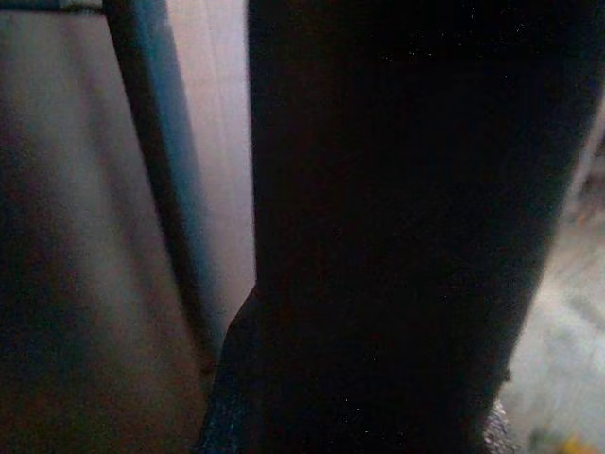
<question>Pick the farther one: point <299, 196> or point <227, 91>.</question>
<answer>point <227, 91></answer>
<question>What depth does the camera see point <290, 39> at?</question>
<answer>5.1 cm</answer>
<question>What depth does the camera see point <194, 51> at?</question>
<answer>56.6 cm</answer>
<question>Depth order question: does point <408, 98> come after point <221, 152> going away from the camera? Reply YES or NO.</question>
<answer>NO</answer>
